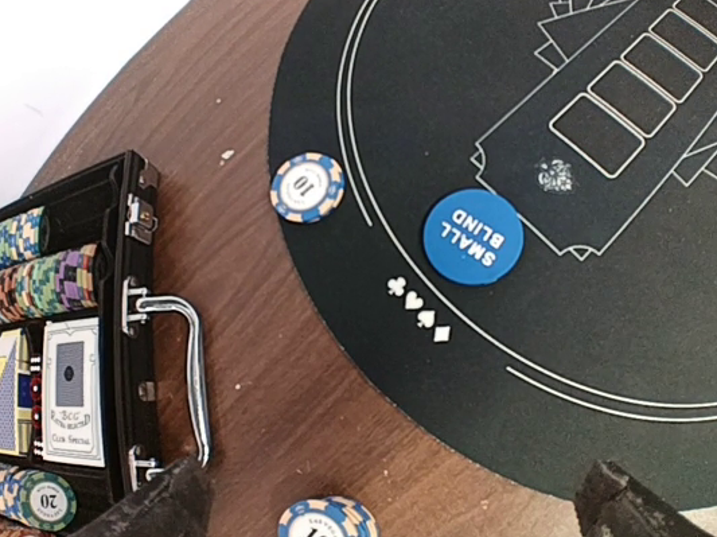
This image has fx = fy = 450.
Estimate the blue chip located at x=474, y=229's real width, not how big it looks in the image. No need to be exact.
Around 0.05 meters, I'd say.
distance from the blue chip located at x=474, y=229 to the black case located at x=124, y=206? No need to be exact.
Approximately 0.20 meters.
